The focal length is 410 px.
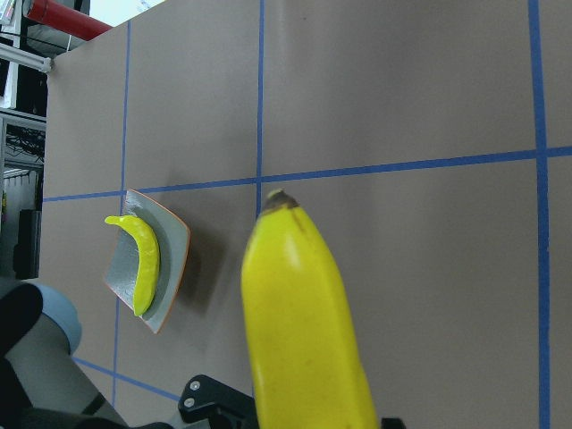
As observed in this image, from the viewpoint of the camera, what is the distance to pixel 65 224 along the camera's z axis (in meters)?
1.079

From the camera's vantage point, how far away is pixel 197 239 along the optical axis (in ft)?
2.515

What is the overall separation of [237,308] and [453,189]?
39.7 centimetres

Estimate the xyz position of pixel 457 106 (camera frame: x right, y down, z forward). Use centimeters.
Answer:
(20.7, -12.9, 50.0)

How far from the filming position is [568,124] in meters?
0.430

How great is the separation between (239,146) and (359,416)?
0.626m

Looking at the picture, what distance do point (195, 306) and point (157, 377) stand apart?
0.185m

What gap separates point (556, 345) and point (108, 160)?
3.026 ft

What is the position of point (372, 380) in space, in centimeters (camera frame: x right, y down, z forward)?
(11.4, 22.2, 54.7)

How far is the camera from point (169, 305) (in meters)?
0.718

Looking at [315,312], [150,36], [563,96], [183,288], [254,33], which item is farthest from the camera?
[150,36]

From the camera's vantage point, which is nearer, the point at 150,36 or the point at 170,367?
the point at 170,367

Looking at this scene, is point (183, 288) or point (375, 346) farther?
point (183, 288)

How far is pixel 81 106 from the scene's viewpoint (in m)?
1.060

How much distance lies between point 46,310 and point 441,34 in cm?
52.2

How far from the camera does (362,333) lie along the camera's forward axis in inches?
21.96

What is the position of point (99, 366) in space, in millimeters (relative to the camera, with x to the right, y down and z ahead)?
(-428, 353, 944)

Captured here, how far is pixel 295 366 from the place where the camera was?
12.7 centimetres

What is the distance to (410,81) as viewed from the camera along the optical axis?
0.536m

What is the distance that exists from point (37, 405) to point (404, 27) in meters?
0.562

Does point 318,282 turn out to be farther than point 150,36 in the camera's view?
No

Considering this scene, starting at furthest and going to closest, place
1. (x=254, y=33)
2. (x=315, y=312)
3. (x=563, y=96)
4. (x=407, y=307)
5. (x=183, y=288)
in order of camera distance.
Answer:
(x=183, y=288)
(x=254, y=33)
(x=407, y=307)
(x=563, y=96)
(x=315, y=312)

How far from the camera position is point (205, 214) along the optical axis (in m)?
0.759
